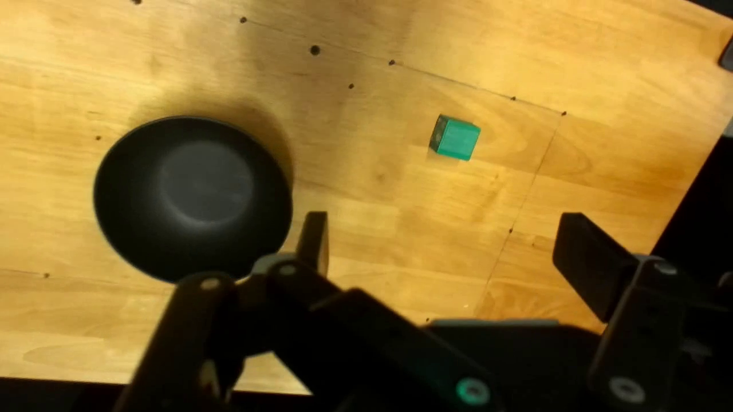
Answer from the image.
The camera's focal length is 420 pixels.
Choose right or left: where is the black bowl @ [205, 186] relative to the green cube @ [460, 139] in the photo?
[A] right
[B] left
[B]
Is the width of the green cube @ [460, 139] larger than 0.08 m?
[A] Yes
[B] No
[B]
